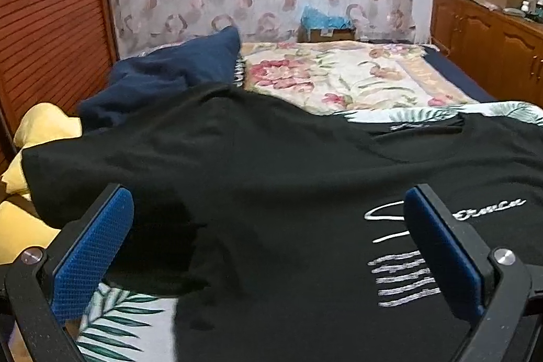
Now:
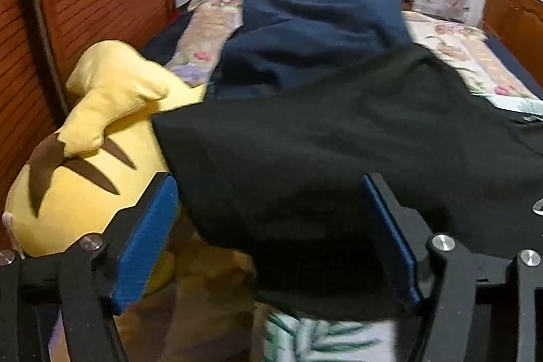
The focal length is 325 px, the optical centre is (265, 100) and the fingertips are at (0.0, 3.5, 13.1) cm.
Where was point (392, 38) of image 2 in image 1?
[196, 81]
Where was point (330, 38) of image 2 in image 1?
[149, 87]
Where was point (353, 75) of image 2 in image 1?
[151, 114]
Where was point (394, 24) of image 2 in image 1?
[204, 69]
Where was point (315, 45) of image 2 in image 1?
[136, 95]
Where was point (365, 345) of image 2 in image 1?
[151, 312]
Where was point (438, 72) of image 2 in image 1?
[238, 102]
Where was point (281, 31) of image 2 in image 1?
[118, 87]
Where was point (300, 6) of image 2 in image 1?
[143, 64]
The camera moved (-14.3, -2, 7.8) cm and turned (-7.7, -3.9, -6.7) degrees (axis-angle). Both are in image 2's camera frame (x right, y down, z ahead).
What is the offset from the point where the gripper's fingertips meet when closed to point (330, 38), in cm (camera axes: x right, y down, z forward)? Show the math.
Same point in image 1: (149, 87)
Lens distortion: small
Without the rotation = (149, 87) rotated by (7.7, 3.9, 6.7) degrees = (176, 31)
Parallax in x = 176 - 330 = -154 px
Pixels from centre = 176 - 265 = -89 px
Depth = (focal length * move right - pixels from centre * move ahead) / parallax = (325 * (-14.3) - (-89) * 7.8) / (-154) = (-4647.5 - (-694.2)) / (-154) = -3953.3 / (-154) = 25.7 cm
Right of the camera ~ 5.3 cm
Down from the camera ~ -5.1 cm
From the fingertips = (right, down, depth) - fingertips = (5.3, -5.1, 25.7) - (0.0, 3.5, 13.1) = (5.3, -8.6, 12.6) cm
Between the fingers? no
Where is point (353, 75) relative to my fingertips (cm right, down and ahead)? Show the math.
Same point in image 1: (151, 114)
Lens distortion: small
Without the rotation = (151, 114) rotated by (7.7, 3.9, 6.7) degrees = (176, 59)
Parallax in x = 176 - 353 = -177 px
Pixels from centre = 176 - 265 = -89 px
Depth = (focal length * move right - pixels from centre * move ahead) / parallax = (325 * (-14.3) - (-89) * 7.8) / (-177) = (-4647.5 - (-694.2)) / (-177) = -3953.3 / (-177) = 22.3 cm
Right of the camera ~ 6.2 cm
Down from the camera ~ -1.8 cm
From the fingertips = (right, down, depth) - fingertips = (6.2, -1.8, 22.3) - (0.0, 3.5, 13.1) = (6.2, -5.3, 9.2) cm
Between the fingers? no
